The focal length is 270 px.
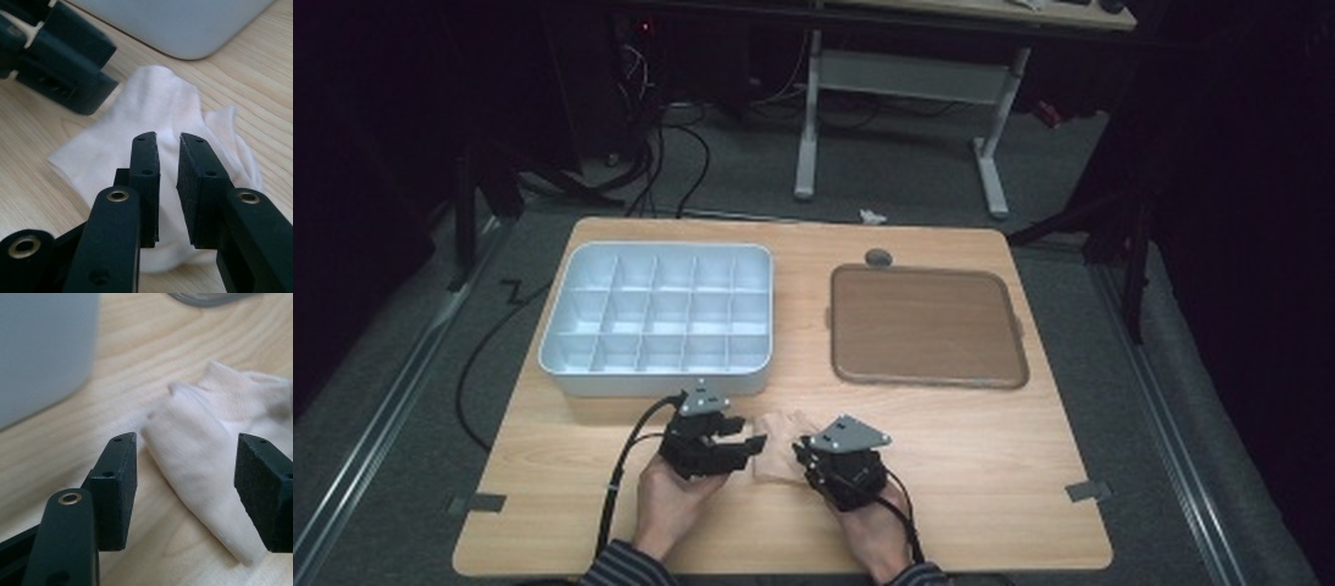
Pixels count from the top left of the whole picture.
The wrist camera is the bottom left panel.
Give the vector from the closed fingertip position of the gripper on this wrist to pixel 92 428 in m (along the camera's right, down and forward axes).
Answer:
(-0.045, -0.014, 0.030)

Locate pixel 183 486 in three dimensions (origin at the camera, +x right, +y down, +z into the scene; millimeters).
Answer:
(16, 20, 112)

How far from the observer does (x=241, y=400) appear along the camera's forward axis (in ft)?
0.443

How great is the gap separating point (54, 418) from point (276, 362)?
170mm

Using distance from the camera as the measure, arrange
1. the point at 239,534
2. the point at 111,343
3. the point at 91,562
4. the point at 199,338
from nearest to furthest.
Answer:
the point at 91,562, the point at 239,534, the point at 111,343, the point at 199,338

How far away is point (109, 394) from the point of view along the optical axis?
6.14 inches

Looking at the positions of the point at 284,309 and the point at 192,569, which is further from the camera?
the point at 284,309

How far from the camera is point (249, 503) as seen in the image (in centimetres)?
8.0

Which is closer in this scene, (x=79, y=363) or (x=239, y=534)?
(x=239, y=534)

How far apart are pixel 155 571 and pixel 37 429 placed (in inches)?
3.49

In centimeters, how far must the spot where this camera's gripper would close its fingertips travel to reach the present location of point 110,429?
4.9

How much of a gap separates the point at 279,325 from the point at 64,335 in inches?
8.12

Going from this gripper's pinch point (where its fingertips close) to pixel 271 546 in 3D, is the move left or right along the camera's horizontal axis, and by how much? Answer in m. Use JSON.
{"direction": "right", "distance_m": 0.017}

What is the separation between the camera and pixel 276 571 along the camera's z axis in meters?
0.123

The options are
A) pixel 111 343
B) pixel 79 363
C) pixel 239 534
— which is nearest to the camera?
pixel 239 534

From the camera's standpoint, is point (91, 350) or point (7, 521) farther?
point (91, 350)

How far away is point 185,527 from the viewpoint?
126 mm

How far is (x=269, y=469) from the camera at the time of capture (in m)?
0.069

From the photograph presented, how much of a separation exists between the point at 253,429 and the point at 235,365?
0.241 ft

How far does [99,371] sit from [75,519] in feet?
0.395

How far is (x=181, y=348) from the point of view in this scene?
0.189 meters

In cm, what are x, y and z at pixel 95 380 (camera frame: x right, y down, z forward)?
(-3.0, -3.5, 15.9)

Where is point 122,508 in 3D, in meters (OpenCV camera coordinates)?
(-0.006, 0.019, 0.072)

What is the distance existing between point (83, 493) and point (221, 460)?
0.215 ft

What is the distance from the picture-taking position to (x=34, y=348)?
10.2 centimetres

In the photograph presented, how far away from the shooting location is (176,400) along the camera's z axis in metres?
0.110

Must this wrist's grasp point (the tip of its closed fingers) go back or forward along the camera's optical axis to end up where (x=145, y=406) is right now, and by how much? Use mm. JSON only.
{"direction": "forward", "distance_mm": 44}
